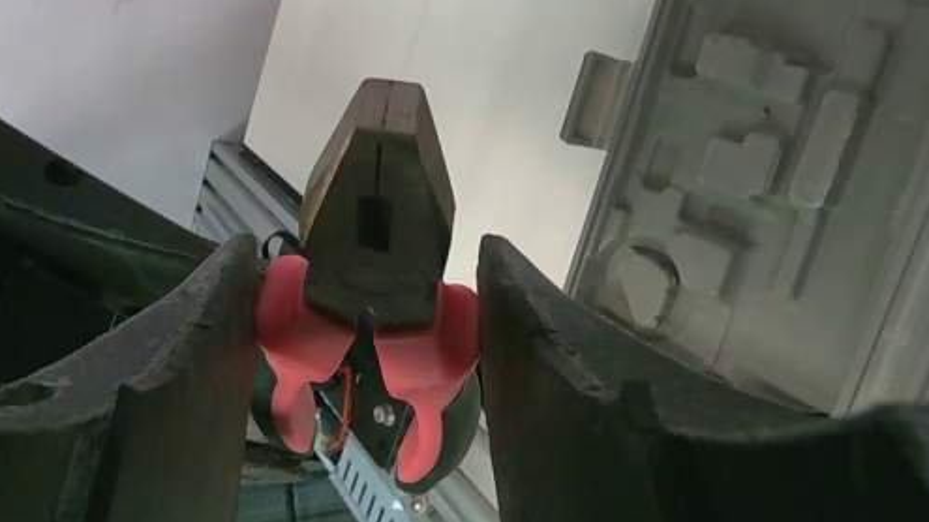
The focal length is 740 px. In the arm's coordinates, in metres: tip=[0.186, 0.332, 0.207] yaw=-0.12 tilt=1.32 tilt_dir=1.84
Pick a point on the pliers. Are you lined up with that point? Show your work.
Pliers: at (423, 365)
Where the gripper would land if it went straight down: (823, 279)
Error right in the picture ≈ 0.007 m, ignoring height (the point only appears left of the landing spot because of the viewpoint)
Error up in the picture ≈ -0.023 m
Picture right, in the arm's axes = (cos(yaw), sin(yaw)) = (cos(-0.12), sin(-0.12)) = (0.993, -0.120)
Picture up, in the arm's axes = (-sin(yaw), cos(yaw)) = (0.120, 0.993)
Move = error right × picture right + error up × picture up = 0.007 × (0.993, -0.120) + (-0.023) × (0.120, 0.993) = (0.004, -0.024) m
Target = tip + move = (0.186, 0.332) + (0.004, -0.024) = (0.190, 0.308) m
Distance to move = √(0.004² + (-0.024)²) = 0.024 m
Lined up (within 0.02 m)? 0.024 ≥ 0.02, so no
